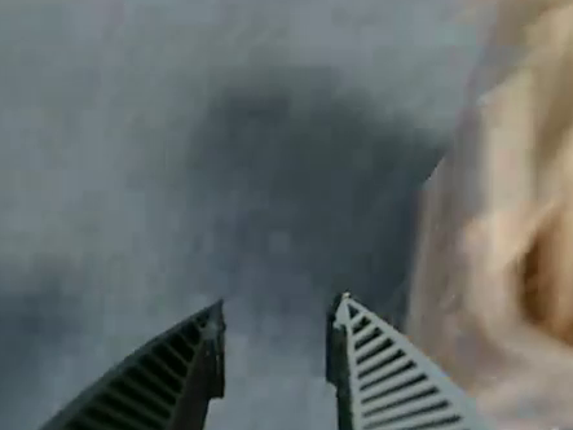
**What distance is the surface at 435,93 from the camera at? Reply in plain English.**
In camera coordinates, the surface at 435,93 has a depth of 35.1 cm.

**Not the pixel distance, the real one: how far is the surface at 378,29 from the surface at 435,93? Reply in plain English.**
distance from the surface at 378,29 to the surface at 435,93 is roughly 6.0 cm

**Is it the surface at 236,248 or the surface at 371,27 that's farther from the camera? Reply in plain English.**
Between the surface at 236,248 and the surface at 371,27, the object deeper in the scene is the surface at 371,27.

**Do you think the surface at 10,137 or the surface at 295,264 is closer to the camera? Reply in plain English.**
Comparing the surface at 10,137 and the surface at 295,264, the smaller distance from the camera belongs to the surface at 295,264.

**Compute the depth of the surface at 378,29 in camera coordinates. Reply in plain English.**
The estimated depth of the surface at 378,29 from the camera is 37.7 cm.

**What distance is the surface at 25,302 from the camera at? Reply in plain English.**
The range from the camera to the surface at 25,302 is 30.0 cm.

